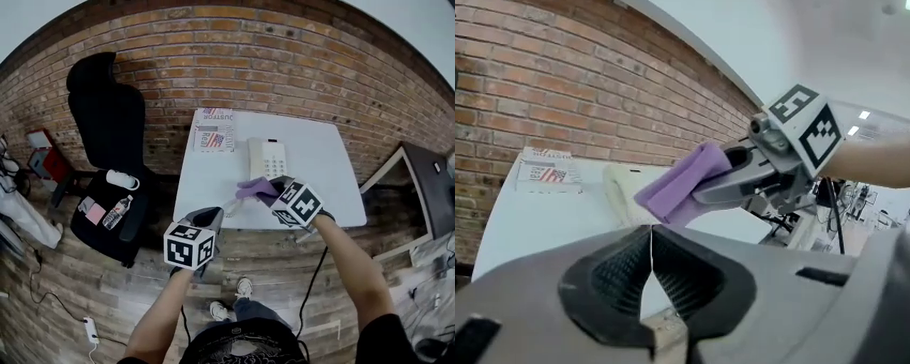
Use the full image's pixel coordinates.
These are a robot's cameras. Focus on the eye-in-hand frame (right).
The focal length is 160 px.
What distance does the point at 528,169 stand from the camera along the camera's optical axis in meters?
0.294

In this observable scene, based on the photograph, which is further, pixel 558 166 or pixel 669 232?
pixel 558 166

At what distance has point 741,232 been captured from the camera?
1.679 ft

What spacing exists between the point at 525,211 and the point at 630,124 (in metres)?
0.567

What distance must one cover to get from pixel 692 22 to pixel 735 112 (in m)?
0.863

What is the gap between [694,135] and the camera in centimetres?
102.0

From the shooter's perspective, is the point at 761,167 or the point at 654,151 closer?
the point at 761,167

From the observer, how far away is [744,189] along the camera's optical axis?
19.4 centimetres

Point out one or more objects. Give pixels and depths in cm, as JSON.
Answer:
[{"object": "cloth", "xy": [680, 184], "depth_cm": 19.1}]

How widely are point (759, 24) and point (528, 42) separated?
1486 millimetres

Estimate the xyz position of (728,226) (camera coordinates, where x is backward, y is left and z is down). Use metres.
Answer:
(-0.527, -0.146, 0.142)

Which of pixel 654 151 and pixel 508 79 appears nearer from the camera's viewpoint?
pixel 508 79

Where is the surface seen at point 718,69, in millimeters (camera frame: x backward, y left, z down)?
(-866, -258, -688)

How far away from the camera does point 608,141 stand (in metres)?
0.643

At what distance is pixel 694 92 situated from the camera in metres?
0.866

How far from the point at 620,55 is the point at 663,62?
0.229 metres

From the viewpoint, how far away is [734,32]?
0.707 metres

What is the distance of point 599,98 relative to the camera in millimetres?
526
